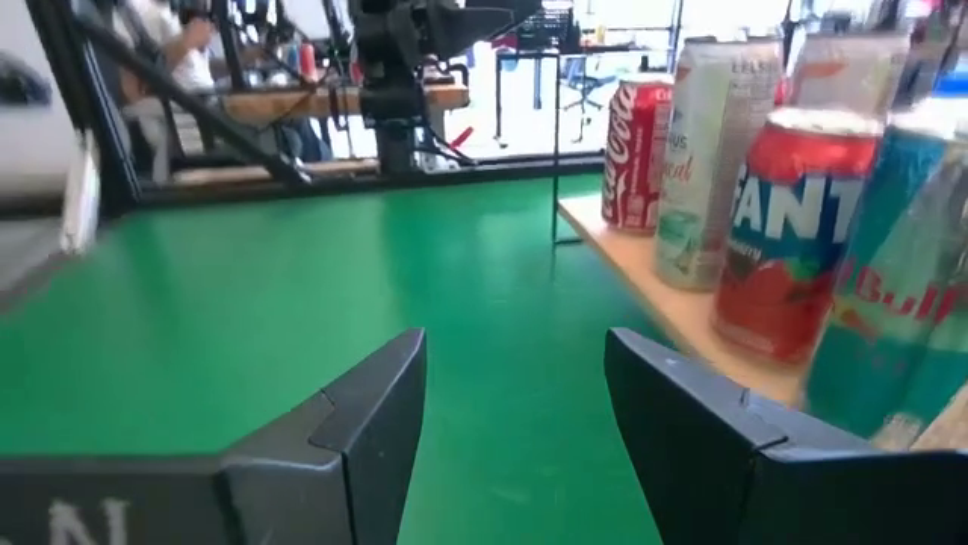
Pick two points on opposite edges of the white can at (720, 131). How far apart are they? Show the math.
Actual size ≈ 14.7 cm
Opposite edges: (699, 290), (732, 42)
Size in the image = √((732 - 699)² + (290 - 42)²) = 250 px
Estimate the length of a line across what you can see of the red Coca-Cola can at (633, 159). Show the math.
Actual size ≈ 12.2 cm
Opposite edges: (626, 230), (644, 72)
Size in the image = √((644 - 626)² + (230 - 72)²) = 159 px
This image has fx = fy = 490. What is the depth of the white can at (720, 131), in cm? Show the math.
Distance from the camera = focal length × actual size / size in the image = 490 × 14.7 / 250 = 28.8 cm
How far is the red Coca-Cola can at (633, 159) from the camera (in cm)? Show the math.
Distance from the camera = focal length × actual size / size in the image = 490 × 12.2 / 159 = 37.6 cm
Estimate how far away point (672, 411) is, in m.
0.08
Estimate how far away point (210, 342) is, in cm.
36.9
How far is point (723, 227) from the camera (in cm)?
30.7
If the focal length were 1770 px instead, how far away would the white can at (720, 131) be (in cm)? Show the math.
Distance from the camera = focal length × actual size / size in the image = 1770 × 14.7 / 250 = 104.1 cm
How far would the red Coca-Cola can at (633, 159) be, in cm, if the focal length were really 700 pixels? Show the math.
Distance from the camera = focal length × actual size / size in the image = 700 × 12.2 / 159 = 53.7 cm
